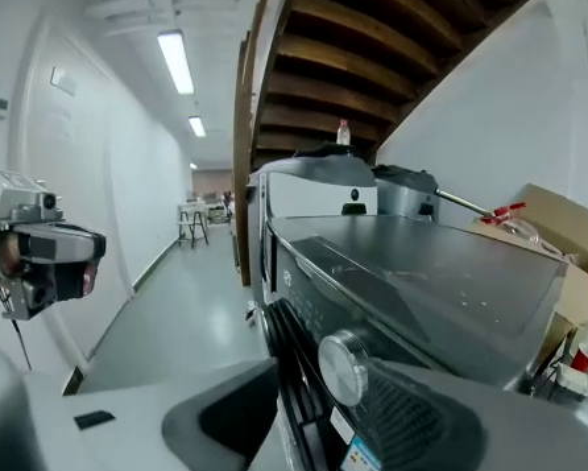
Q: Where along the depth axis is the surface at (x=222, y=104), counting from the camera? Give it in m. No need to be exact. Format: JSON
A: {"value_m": 3.2}
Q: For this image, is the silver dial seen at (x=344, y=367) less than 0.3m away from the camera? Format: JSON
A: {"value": true}
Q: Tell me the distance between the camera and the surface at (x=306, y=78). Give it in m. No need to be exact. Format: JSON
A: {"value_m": 1.2}
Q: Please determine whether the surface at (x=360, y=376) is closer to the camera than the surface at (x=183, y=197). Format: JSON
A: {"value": true}
